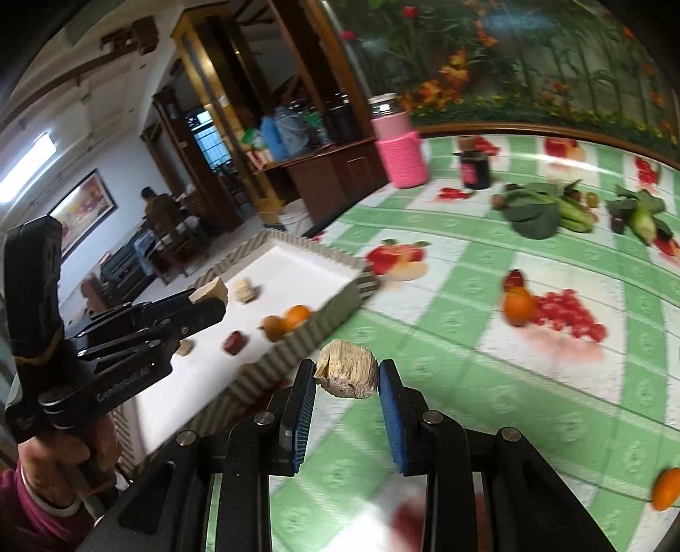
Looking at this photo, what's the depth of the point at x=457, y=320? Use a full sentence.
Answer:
Along the camera's viewing axis, the point at x=457, y=320 is 21cm out.
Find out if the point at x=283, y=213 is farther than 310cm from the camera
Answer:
No
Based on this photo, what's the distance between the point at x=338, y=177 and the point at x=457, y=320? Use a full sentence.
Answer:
Measured point to point, the point at x=338, y=177 and the point at x=457, y=320 are 141cm apart.
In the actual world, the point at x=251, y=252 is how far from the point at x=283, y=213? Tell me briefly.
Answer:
The point at x=251, y=252 and the point at x=283, y=213 are 173cm apart.
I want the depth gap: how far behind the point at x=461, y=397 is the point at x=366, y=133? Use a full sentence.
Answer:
Subtracting the depth of the point at x=461, y=397 from that of the point at x=366, y=133 gives 109cm.
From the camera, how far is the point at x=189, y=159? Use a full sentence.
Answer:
The distance from the camera to the point at x=189, y=159 comes out to 274cm.
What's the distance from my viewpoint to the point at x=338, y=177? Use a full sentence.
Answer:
The estimated depth of the point at x=338, y=177 from the camera is 141cm.
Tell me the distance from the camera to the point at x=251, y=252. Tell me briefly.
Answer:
The point at x=251, y=252 sits 40cm from the camera.
